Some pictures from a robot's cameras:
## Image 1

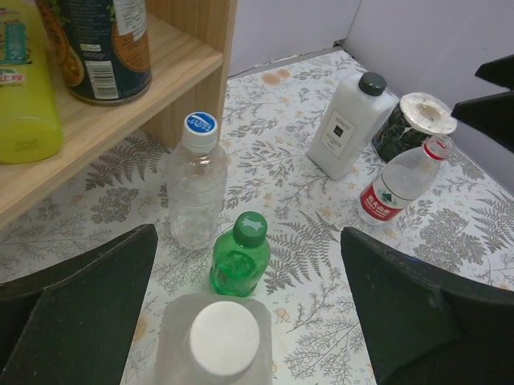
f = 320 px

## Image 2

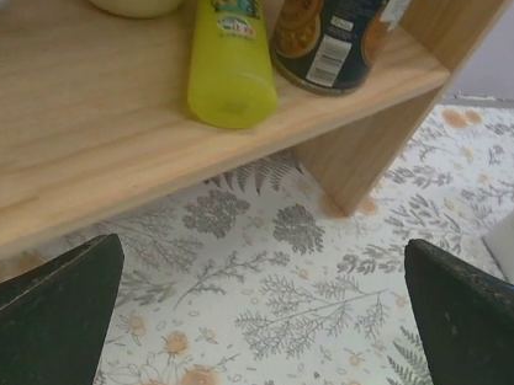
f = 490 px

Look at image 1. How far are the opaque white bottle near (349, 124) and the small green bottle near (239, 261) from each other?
About 27.2 cm.
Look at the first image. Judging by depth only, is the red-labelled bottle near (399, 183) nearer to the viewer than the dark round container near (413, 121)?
yes
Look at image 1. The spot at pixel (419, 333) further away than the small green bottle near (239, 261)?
no
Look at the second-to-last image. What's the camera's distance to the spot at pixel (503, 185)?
Roughly 64.4 cm.
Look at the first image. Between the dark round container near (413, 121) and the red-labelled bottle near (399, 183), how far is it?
I get 15.0 cm.
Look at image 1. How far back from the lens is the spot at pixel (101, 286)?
Looks like 9.8 cm.
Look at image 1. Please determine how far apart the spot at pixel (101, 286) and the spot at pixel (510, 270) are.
I'd say 62.7 cm.
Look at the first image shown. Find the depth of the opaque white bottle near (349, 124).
Approximately 45.8 cm.
